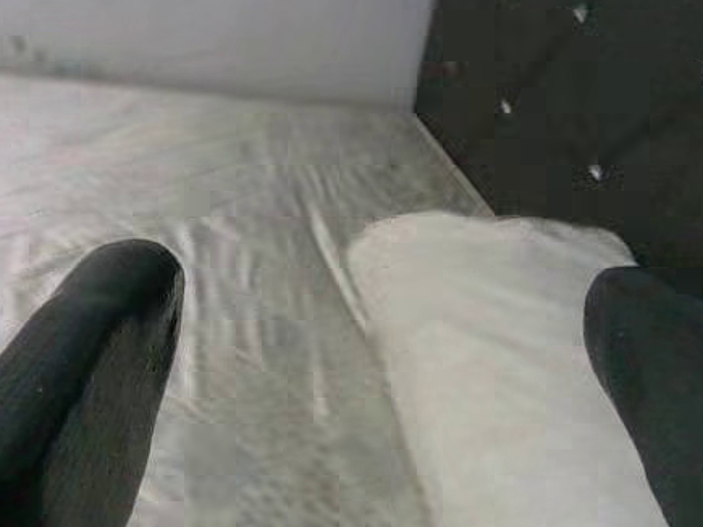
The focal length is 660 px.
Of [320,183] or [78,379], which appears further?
[320,183]

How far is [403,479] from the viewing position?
0.630m

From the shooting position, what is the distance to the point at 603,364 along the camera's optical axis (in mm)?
101

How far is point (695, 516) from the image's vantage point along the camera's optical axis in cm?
7.8

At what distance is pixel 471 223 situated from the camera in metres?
0.766

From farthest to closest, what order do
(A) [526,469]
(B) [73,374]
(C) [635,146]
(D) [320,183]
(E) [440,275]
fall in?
(D) [320,183]
(C) [635,146]
(E) [440,275]
(A) [526,469]
(B) [73,374]

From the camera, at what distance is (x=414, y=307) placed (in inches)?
26.47

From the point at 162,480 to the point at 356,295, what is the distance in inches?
14.34

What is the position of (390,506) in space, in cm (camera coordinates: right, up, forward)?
(3.5, -22.1, 60.1)

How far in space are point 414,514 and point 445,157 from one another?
81.6 centimetres

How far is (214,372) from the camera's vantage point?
0.688 metres

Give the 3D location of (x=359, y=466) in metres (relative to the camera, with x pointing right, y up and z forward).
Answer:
(0.008, -0.194, 0.632)

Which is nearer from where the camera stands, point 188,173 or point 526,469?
point 526,469

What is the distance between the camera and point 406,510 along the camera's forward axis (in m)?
0.601

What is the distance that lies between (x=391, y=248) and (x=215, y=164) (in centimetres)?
42.8

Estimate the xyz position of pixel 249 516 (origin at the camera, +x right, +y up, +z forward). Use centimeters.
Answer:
(-8.6, -21.3, 55.7)

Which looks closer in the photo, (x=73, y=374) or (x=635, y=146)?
(x=73, y=374)

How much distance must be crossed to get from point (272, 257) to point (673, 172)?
50.5cm

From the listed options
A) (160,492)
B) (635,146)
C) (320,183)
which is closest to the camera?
(160,492)

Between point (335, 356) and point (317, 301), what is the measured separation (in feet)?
0.330

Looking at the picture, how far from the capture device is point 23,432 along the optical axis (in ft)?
0.199

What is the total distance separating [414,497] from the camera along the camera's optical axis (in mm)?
615

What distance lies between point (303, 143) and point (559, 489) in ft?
2.886
